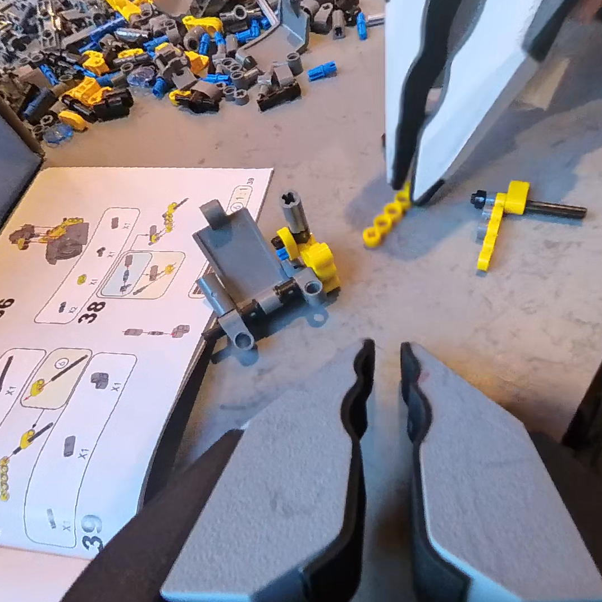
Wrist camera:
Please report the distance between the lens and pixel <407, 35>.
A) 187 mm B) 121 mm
A) 187 mm
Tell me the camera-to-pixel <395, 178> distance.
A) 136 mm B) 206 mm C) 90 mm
B) 206 mm
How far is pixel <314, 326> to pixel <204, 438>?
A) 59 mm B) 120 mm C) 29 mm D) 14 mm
A) 59 mm
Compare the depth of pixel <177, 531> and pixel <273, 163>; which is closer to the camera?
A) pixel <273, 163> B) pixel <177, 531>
B) pixel <177, 531>
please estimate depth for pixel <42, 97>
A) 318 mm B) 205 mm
A) 318 mm
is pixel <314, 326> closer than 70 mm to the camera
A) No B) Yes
A) No
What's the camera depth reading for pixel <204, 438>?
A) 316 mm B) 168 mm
B) 168 mm
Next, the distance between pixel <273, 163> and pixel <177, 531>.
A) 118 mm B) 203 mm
B) 203 mm
